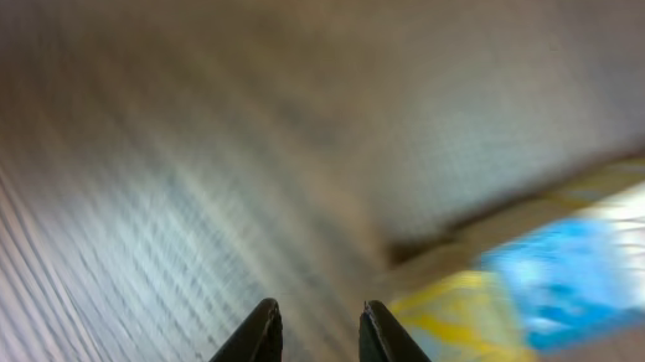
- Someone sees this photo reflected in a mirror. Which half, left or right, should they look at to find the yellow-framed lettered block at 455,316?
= left
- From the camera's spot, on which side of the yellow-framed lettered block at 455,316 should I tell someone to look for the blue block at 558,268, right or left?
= right
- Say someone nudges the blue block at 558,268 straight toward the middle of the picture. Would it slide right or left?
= left
